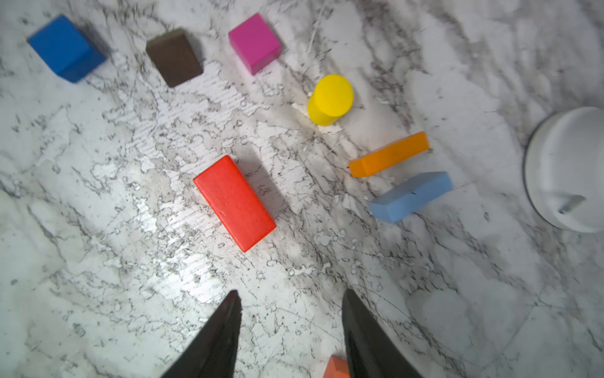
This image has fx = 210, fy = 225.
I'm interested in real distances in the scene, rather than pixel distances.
As the crow flies, pixel (298,68) to pixel (303,170) is 8 centimeters.
The depth at pixel (310,285) is 18 centimeters.
A string stretched from pixel (355,308) to pixel (206,300) would measure 14 centimeters.
Of pixel (298,68) and pixel (355,308), the one farther from the camera is pixel (298,68).
Pixel (206,300) has a depth from the camera of 17 centimeters.
Pixel (137,39) has a depth from the camera of 17 centimeters.
A straight line from pixel (201,311) to pixel (310,285) would be 9 centimeters long.
